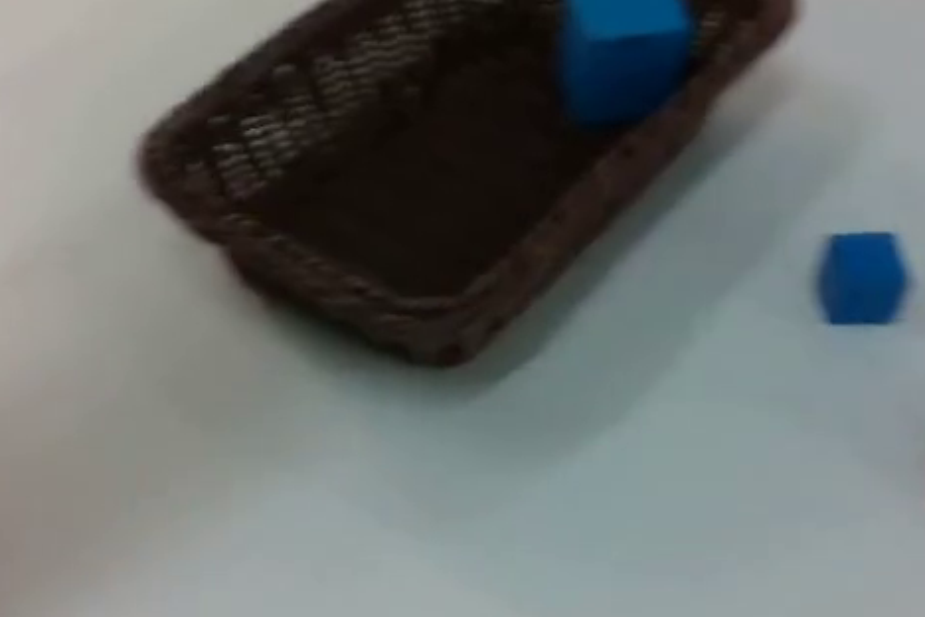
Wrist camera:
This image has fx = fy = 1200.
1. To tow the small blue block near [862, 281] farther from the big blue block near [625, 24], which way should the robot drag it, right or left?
Right.
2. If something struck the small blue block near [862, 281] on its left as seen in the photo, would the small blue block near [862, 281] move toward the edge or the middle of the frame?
The edge.
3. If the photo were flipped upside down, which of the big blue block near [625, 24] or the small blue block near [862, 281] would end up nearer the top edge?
The small blue block.
